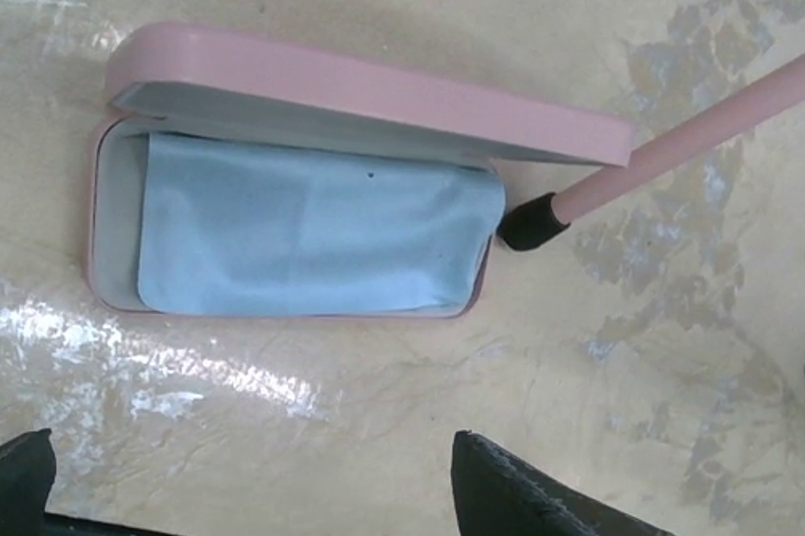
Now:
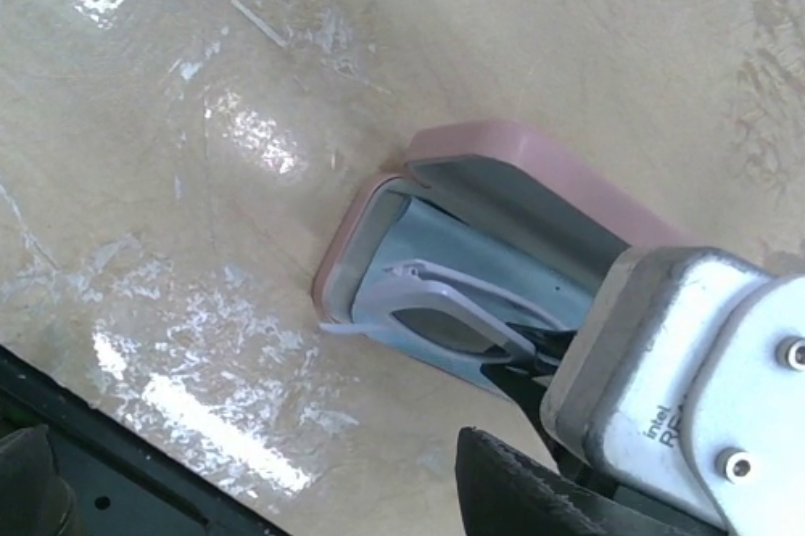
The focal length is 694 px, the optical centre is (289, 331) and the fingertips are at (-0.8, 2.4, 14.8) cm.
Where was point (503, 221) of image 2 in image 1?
[264, 128]
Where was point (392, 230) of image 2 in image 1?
[149, 177]
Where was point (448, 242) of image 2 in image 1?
[218, 170]
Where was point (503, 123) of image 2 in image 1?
[163, 28]
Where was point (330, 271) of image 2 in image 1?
[90, 246]
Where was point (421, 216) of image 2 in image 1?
[170, 152]
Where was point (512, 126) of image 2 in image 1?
[175, 29]
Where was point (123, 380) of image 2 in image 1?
out of view
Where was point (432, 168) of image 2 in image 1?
[140, 99]
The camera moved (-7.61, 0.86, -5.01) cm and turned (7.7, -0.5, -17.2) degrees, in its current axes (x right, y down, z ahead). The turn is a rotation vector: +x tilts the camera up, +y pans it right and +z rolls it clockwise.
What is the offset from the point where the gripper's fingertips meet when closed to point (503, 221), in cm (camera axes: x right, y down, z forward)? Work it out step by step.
Match in image 1: (264, 128)
Lens distortion: small
With the camera's turn undone = (264, 128) rotated by (-7.7, 0.5, 17.2) degrees = (316, 227)
Shift in x = 316 − 503 = -187 px
Pixels from centre = 316 − 289 = 27 px
Depth = (focal length × move right − pixels from centre × move ahead) ÷ shift = (694 × (-7.61) − 27 × (-5.01)) ÷ (-187) = (-5281.34 − (-135.27)) ÷ (-187) = -5146.07 ÷ (-187) = 27.5 cm
Right of the camera = (x − centre x) × depth ÷ focal length = (503 − 289) × 27.5 ÷ 694 = 8.5 cm
Down from the camera = (y − centre y) × depth ÷ focal length = (221 − 331) × 27.5 ÷ 694 = -4.4 cm
Offset = (right, down, depth) − fingertips = (8.5, -4.4, 27.5) − (-0.8, 2.4, 14.8) = (9.3, -6.8, 12.7) cm
Between the fingers? no
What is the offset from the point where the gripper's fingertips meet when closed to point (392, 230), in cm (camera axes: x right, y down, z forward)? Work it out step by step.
Match in image 1: (149, 177)
Lens distortion: small
With the camera's turn undone = (149, 177) rotated by (-7.7, 0.5, 17.2) degrees = (195, 239)
Shift in x = 195 − 392 = -197 px
Pixels from centre = 195 − 289 = -94 px
Depth = (focal length × move right − pixels from centre × move ahead) ÷ shift = (694 × (-7.61) − (-94) × (-5.01)) ÷ (-197) = (-5281.34 − 470.94) ÷ (-197) = -5752.28 ÷ (-197) = 29.2 cm
Right of the camera = (x − centre x) × depth ÷ focal length = (392 − 289) × 29.2 ÷ 694 = 4.3 cm
Down from the camera = (y − centre y) × depth ÷ focal length = (230 − 331) × 29.2 ÷ 694 = -4.2 cm
Offset = (right, down, depth) − fingertips = (4.3, -4.2, 29.2) − (-0.8, 2.4, 14.8) = (5.1, -6.6, 14.4) cm
Between the fingers? no
